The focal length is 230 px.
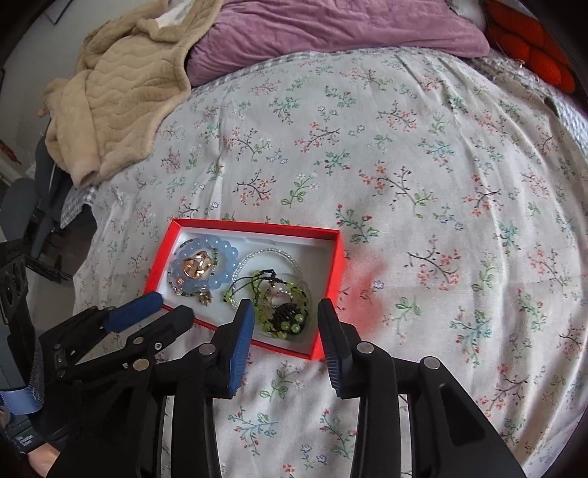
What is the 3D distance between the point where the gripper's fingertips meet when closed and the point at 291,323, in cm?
2.3

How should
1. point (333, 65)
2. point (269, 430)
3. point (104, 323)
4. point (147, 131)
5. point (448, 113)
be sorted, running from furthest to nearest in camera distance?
point (147, 131) > point (333, 65) > point (448, 113) > point (269, 430) > point (104, 323)

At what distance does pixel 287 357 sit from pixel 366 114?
0.303 meters

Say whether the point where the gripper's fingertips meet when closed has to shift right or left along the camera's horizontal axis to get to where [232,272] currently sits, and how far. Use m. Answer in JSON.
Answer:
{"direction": "left", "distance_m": 0.050}

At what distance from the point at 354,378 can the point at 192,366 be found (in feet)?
0.188

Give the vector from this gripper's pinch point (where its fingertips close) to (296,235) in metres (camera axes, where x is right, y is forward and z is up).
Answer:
(0.006, 0.054, 0.047)

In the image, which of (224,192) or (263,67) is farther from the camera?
(263,67)

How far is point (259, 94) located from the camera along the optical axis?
30.7 centimetres

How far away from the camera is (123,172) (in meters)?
0.418

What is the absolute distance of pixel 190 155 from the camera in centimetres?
34.4

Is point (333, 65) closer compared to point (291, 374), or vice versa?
point (291, 374)

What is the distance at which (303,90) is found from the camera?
0.282 metres

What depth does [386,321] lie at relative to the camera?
0.166m

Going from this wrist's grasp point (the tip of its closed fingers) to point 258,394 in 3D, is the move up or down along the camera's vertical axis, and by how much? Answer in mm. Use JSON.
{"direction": "down", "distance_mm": 98}

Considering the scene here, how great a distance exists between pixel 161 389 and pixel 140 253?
30.6 cm

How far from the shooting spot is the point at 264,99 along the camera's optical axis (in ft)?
0.980

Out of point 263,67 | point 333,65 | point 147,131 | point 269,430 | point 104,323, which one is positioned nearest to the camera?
point 104,323

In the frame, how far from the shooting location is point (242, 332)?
0.092m

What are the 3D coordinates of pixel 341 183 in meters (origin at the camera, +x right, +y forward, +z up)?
(0.059, 0.236, 0.071)

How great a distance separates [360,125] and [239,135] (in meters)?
0.177

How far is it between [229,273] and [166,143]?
348 millimetres

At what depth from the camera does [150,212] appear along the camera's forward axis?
1.073ft

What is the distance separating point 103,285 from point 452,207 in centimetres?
56.3

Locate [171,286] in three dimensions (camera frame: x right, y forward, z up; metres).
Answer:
(-0.119, 0.208, -0.039)

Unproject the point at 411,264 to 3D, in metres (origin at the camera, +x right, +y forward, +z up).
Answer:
(0.110, 0.180, -0.014)

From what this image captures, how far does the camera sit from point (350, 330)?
0.089 metres

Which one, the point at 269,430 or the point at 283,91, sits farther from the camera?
the point at 283,91
